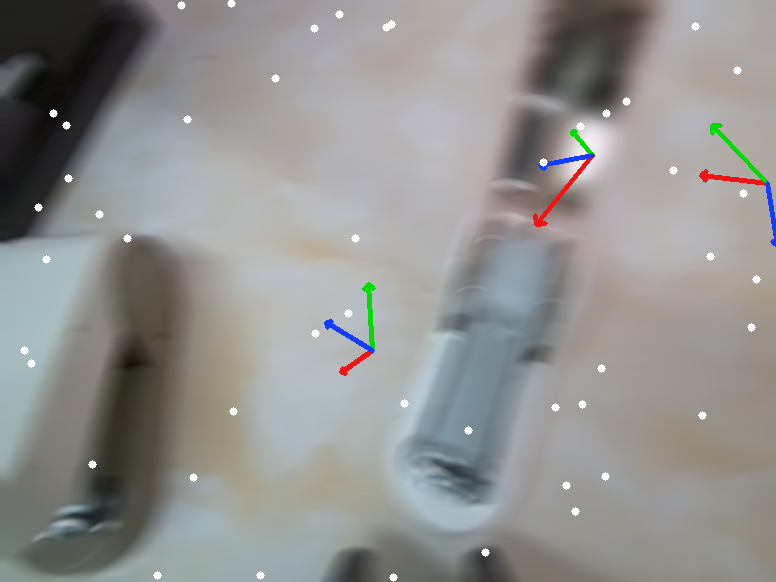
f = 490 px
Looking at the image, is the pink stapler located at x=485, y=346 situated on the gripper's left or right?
right
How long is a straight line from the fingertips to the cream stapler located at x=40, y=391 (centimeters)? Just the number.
7.2
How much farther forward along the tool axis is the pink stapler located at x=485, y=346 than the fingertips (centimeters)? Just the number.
2.8
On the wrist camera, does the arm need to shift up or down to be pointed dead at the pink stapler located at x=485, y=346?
up
